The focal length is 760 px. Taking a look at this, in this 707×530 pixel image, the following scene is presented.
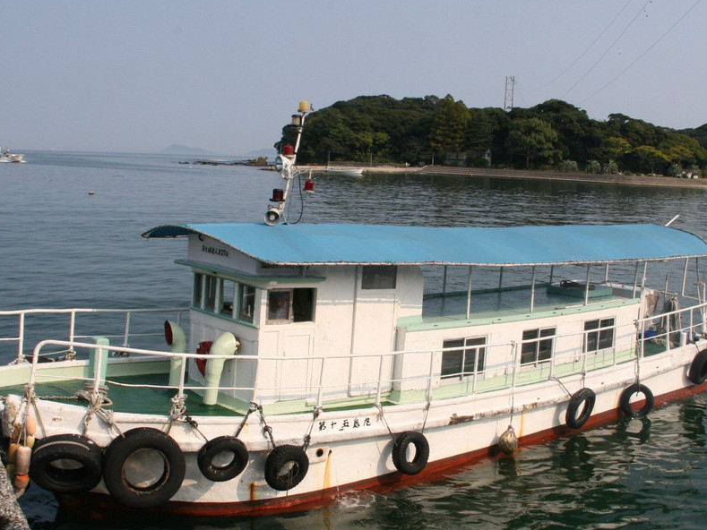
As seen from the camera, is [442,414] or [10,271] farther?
[10,271]

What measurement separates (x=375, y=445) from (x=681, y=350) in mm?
8982

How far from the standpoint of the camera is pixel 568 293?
16.5m

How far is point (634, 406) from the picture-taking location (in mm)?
15966

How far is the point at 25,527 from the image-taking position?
27.2 ft

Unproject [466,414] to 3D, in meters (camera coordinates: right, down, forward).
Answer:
(1.88, 2.50, 12.65)

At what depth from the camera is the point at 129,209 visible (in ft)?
190

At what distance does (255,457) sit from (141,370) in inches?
127

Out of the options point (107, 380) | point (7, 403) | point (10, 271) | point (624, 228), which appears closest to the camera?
point (7, 403)

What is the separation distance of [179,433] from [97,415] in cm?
109

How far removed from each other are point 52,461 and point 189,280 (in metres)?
21.8

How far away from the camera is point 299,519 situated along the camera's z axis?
36.6 feet

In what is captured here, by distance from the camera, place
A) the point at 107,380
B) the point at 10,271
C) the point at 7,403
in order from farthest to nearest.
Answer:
the point at 10,271
the point at 107,380
the point at 7,403

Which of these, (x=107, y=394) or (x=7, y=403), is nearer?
(x=7, y=403)

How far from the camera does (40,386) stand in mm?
11632

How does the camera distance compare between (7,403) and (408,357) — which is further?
(408,357)

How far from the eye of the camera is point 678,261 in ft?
132

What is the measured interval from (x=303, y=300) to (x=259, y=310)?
0.78m

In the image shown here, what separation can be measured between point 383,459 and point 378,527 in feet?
3.99

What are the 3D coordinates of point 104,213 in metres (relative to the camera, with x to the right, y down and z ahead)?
(-17.42, -3.59, 53.72)

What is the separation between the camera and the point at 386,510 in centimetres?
1161

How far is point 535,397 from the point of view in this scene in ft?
45.1

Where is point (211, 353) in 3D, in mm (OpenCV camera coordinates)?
(-2164, 1344, 11608)
